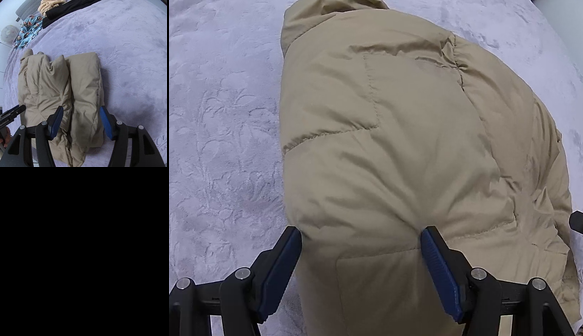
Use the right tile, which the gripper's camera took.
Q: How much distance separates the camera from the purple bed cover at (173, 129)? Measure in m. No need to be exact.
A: It's 0.18 metres away.
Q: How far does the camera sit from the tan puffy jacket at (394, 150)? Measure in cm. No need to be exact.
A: That's 12 centimetres.
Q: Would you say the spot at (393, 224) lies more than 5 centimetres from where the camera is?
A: yes
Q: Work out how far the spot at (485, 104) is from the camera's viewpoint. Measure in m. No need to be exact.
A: That's 0.15 metres.
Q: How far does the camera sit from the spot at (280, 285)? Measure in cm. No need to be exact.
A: 7 centimetres from the camera.
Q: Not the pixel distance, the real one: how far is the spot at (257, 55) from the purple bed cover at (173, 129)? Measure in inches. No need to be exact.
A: They're about 6 inches apart.
